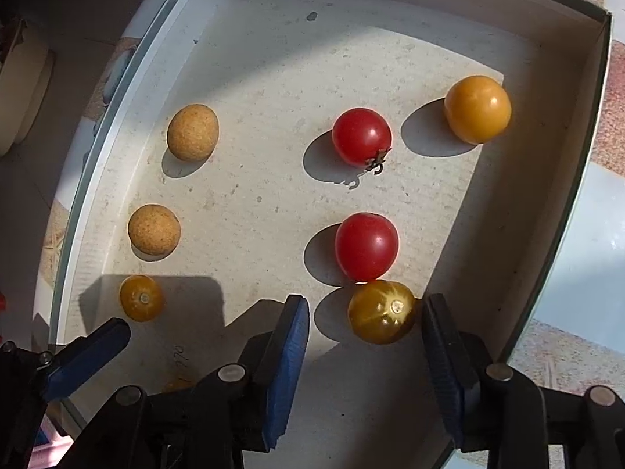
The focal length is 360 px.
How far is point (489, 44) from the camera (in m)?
0.14
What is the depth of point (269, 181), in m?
0.15
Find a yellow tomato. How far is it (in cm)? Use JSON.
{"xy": [477, 106], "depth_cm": 11.3}
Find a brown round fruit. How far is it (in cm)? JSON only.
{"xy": [193, 129], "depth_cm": 14.1}
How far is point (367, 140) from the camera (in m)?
0.12
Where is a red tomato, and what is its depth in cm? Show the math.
Pixel: (367, 239)
Edges: (366, 212), (366, 281)
Apparent size = 281 - 212 = 69 px
Physical size ≈ 2.4 cm
Depth = focal length * physical size / apparent size = 360 * 2.4 / 69 = 12.5 cm
